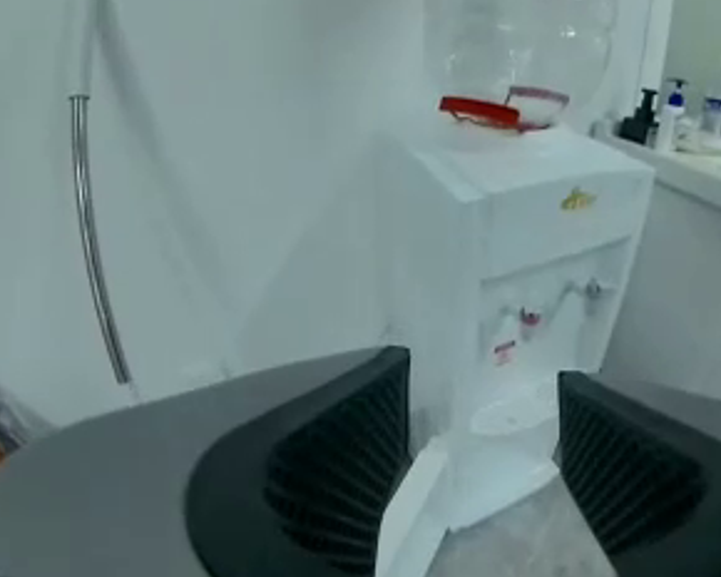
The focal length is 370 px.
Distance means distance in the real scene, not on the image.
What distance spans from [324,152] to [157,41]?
27.3 centimetres

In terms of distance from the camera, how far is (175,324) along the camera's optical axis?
2.164 feet

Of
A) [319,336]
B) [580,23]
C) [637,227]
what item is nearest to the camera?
[580,23]

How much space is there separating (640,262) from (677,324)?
154 millimetres

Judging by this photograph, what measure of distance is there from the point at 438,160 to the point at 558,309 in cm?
28.6

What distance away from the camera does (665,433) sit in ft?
0.181

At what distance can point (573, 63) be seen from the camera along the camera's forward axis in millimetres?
355

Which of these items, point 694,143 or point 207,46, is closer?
point 207,46

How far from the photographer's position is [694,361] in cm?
57.1

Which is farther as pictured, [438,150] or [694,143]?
[694,143]

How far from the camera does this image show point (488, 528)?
0.809 metres

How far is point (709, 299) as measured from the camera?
49.9cm

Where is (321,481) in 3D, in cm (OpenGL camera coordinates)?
(-1.0, -4.1, -8.3)

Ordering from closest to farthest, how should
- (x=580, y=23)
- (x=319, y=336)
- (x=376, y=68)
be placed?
(x=580, y=23) → (x=376, y=68) → (x=319, y=336)

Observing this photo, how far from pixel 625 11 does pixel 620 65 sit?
121mm

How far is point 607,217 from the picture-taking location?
0.372 m

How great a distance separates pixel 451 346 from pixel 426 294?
76 mm

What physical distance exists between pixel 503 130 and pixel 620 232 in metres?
0.205

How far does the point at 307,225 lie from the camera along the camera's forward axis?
0.614m

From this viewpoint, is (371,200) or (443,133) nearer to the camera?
(443,133)

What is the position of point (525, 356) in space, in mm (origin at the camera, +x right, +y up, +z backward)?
(237, -111, -530)

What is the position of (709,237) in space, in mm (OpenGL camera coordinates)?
(588, 57, -460)

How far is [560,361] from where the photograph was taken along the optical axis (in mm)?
572
